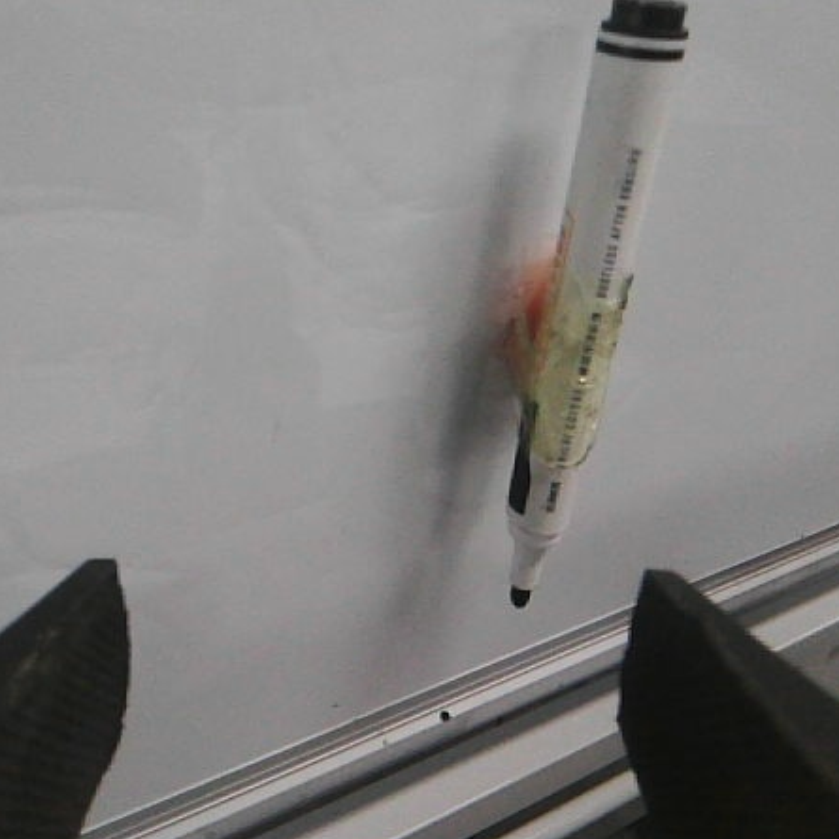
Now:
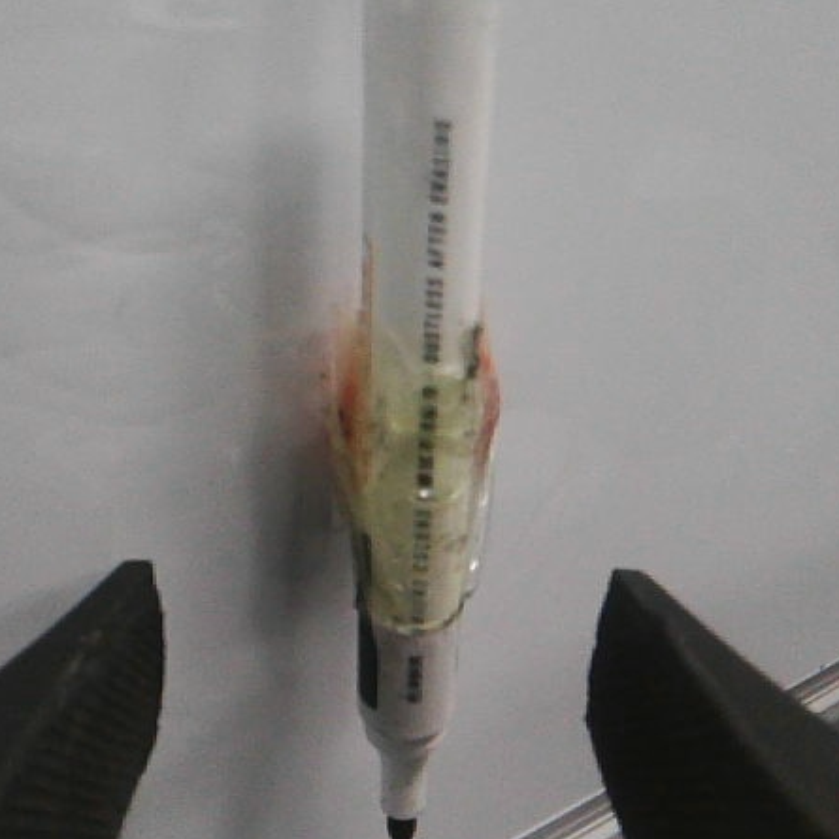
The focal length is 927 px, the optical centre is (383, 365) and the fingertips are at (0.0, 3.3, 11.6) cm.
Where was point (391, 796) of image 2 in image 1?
[518, 572]
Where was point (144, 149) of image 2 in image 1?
[438, 146]
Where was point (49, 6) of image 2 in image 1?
[406, 61]
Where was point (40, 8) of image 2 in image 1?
[401, 62]
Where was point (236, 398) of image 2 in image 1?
[457, 306]
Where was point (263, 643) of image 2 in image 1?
[441, 468]
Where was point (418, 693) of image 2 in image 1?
[553, 506]
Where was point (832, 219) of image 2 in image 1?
out of view
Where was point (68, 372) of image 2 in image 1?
[371, 283]
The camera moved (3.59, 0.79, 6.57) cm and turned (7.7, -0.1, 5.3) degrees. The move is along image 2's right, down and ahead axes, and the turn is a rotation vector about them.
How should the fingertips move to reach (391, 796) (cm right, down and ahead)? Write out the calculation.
Same point in image 1: (518, 572)
Lens distortion: small
With the camera's turn undone = (518, 572) rotated by (-7.7, 0.1, -5.3) degrees = (550, 693)
Disparity in x = 550 - 391 = 159 px
Pixels from centre = 550 - 383 = 167 px
Depth = (focal length * move right - pixels from centre * move ahead) / disparity = (927 * 3.59 - 167 * 6.57) / 159 = (3327.93 - 1097.19) / 159 = 2230.74 / 159 = 14.0 cm
Right of the camera = (x - centre x) * depth / focal length = (391 - 383) * 14.0 / 927 = 0.1 cm
Down from the camera = (y - centre y) * depth / focal length = (796 - 365) * 14.0 / 927 = 6.5 cm
From the fingertips = (right, down, depth) - fingertips = (0.1, 6.5, 14.0) - (0.0, 3.3, 11.6) = (0.1, 3.2, 2.4) cm
Between the fingers? no
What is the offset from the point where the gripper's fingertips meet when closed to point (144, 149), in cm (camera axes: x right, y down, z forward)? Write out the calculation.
Same point in image 1: (438, 146)
Lens distortion: small
With the camera's turn undone = (438, 146) rotated by (-7.7, 0.1, -5.3) degrees = (424, 270)
Disparity in x = 424 - 144 = 280 px
Pixels from centre = 424 - 383 = 41 px
Depth = (focal length * move right - pixels from centre * move ahead) / disparity = (927 * 3.59 - 41 * 6.57) / 280 = (3327.93 - 269.37) / 280 = 3058.56 / 280 = 10.9 cm
Right of the camera = (x - centre x) * depth / focal length = (144 - 383) * 10.9 / 927 = -2.8 cm
Down from the camera = (y - centre y) * depth / focal length = (149 - 365) * 10.9 / 927 = -2.5 cm
From the fingertips = (right, down, depth) - fingertips = (-2.8, -2.5, 10.9) - (0.0, 3.3, 11.6) = (-2.8, -5.8, -0.7) cm
Between the fingers? no
